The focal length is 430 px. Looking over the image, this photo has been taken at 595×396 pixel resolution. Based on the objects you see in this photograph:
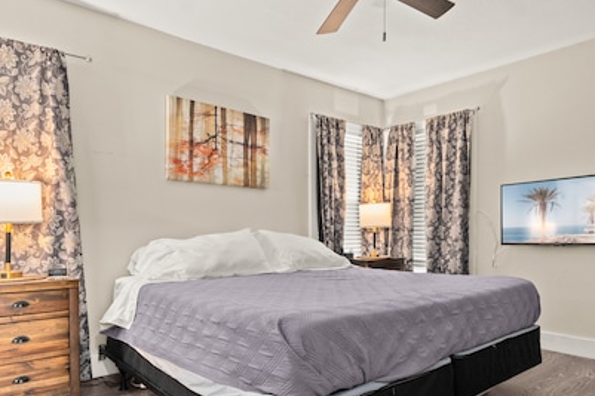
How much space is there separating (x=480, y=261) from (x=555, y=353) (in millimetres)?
1123

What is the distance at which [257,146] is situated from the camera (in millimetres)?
4204

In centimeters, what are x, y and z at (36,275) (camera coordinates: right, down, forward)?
(-169, 51, 280)

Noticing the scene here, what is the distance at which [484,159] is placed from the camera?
14.8 ft

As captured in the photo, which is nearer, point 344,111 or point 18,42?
point 18,42

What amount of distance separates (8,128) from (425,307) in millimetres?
2811

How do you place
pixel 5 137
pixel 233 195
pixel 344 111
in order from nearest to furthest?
pixel 5 137
pixel 233 195
pixel 344 111

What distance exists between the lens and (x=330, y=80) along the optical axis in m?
4.97

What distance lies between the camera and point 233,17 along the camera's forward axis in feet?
11.6

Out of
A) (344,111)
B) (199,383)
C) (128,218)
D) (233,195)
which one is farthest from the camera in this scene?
(344,111)

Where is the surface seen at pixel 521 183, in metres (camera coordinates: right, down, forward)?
(2.16, -0.13, 4.17)

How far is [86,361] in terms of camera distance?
3.05 metres

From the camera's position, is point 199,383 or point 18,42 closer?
point 199,383

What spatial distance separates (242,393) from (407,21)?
3.14 meters

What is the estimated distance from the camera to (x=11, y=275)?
8.58 ft

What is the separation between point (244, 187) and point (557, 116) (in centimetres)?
295

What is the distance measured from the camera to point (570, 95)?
392 cm

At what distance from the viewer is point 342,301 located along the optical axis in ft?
6.61

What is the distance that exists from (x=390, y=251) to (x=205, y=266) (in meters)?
2.81

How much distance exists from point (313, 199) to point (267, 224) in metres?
0.66

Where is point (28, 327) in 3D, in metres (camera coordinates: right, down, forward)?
(-1.53, 0.74, 2.43)

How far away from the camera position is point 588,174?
12.3ft

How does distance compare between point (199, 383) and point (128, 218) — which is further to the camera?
point (128, 218)
